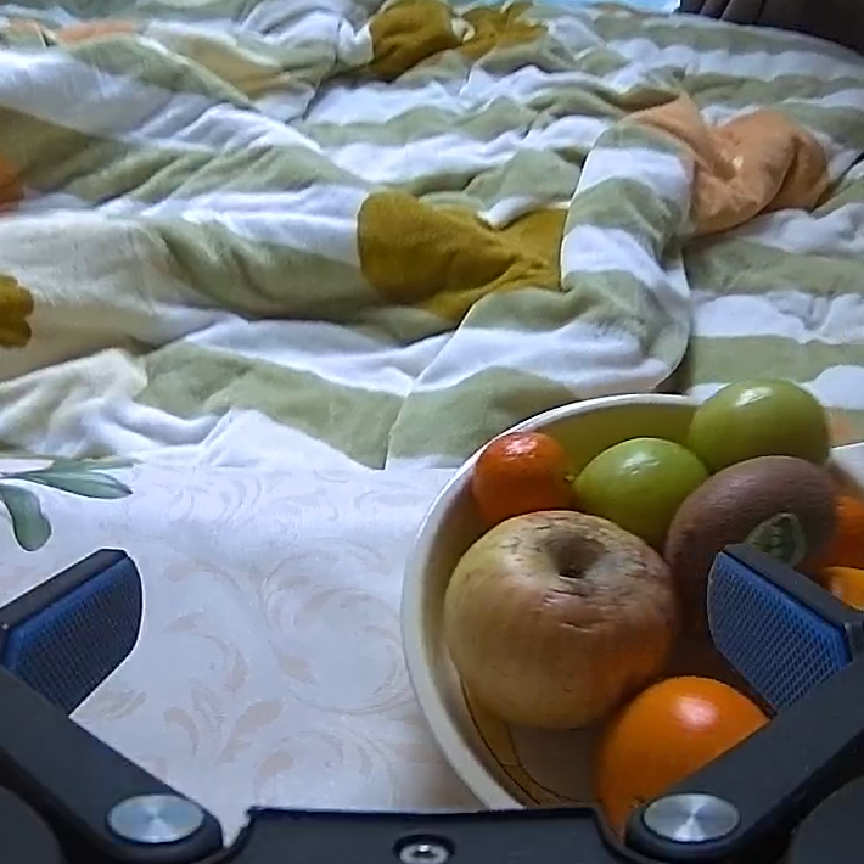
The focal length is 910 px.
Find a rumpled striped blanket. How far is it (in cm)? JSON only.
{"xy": [181, 233], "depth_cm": 70.3}
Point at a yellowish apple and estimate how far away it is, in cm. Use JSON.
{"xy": [559, 634], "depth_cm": 23.8}
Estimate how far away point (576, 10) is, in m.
1.153
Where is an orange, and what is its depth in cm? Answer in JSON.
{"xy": [674, 731], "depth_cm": 21.9}
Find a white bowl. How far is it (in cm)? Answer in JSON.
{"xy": [425, 604], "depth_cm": 28.2}
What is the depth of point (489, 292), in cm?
68.2
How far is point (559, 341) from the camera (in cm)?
59.2
